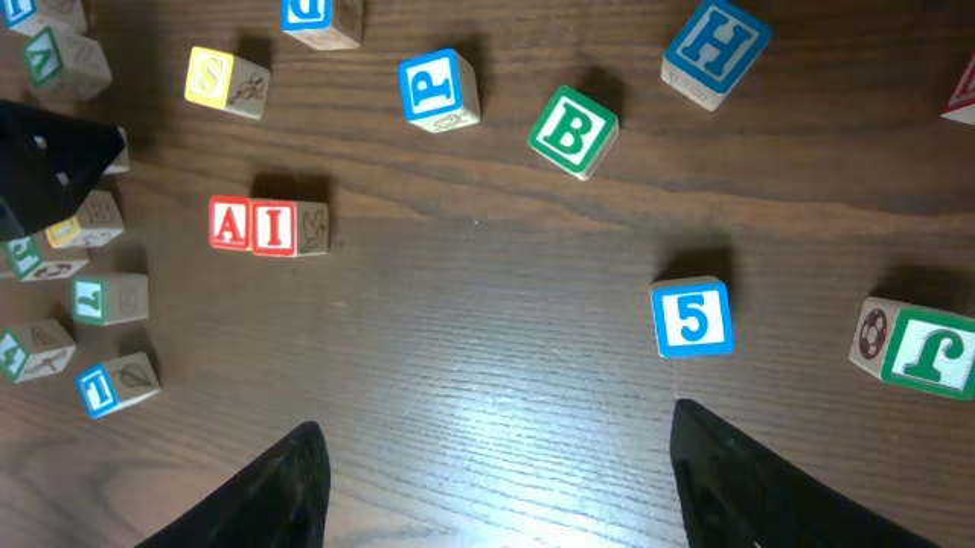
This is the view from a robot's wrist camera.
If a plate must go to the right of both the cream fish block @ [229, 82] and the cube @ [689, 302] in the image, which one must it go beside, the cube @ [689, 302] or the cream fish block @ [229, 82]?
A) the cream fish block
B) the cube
B) the cube
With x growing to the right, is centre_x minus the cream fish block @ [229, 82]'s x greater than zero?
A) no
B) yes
B) yes
